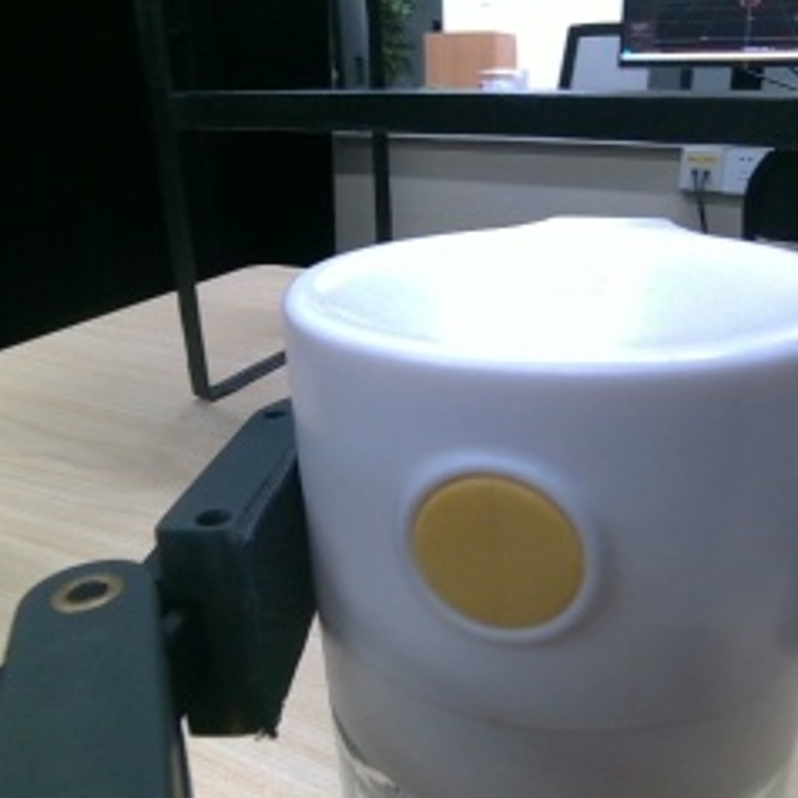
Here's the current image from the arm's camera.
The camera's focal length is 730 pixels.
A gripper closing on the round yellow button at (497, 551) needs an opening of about 0.015 metres.
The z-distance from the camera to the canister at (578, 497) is 0.059 metres.
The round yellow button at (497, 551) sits 0.062 metres from the camera.
